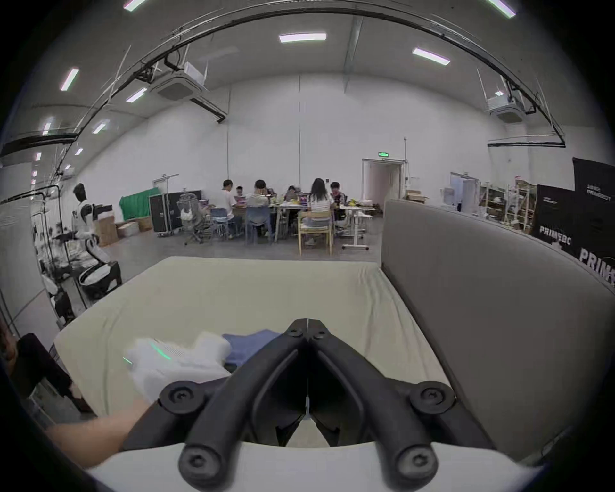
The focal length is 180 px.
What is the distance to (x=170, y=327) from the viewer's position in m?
0.645

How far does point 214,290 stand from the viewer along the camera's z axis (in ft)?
3.290

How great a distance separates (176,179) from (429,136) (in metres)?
9.902

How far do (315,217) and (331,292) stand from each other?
6.707ft

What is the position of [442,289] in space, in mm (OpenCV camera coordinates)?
(499, 157, 542)

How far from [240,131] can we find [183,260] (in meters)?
5.782

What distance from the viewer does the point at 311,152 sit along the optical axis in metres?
5.464

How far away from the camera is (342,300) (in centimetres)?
92.0

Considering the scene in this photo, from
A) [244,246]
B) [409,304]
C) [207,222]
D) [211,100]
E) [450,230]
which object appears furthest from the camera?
[211,100]

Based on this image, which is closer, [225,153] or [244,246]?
[244,246]

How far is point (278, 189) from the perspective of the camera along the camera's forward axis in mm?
5889

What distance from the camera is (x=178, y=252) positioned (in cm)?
318.5

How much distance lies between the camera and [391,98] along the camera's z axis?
4.573 meters

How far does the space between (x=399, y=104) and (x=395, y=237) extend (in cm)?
671.1

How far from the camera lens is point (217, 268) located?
4.315ft

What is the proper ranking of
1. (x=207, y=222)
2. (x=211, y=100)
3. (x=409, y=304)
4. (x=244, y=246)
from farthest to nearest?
(x=211, y=100) > (x=207, y=222) > (x=244, y=246) > (x=409, y=304)

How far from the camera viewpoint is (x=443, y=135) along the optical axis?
4770mm

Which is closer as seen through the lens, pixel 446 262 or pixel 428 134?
pixel 446 262

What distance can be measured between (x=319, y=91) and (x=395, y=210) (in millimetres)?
6265

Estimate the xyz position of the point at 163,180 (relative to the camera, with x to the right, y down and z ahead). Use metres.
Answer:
(-6.179, -2.828, 5.935)

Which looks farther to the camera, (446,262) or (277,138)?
(277,138)

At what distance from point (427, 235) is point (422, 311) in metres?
0.335

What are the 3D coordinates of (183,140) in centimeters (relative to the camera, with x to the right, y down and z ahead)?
(-497.8, -427.1, 539.7)
